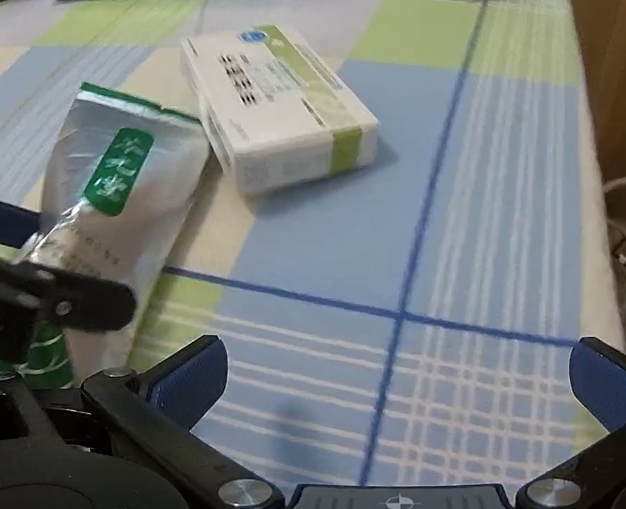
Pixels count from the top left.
So how far is the point at <482, 195> from the point at <353, 230>? In cm, please.
Answer: approx. 6 centimeters
Estimate the true distance between the point at <176, 474> and the point at <553, 30>. In cm, please.
Answer: approx. 36 centimeters
Looking at this photo, what's the depth of the point at <176, 474>? In cm, please.
Answer: approx. 7 centimeters
Report the depth value at the point at <500, 459>. In cm, please.
Answer: approx. 16 centimeters
Depth of the point at <482, 195> from the viewer? In cm, please.
Answer: approx. 23 centimeters
does the point at <355, 327> exceed 28 centimeters in distance from the camera
Answer: no
Checking: how far is the point at <500, 459> from the point at <74, 303>? In cm, please.
Answer: approx. 15 centimeters
From this vantage point, how far off is the point at <74, 303>? In cm, please.
Answer: approx. 17 centimeters
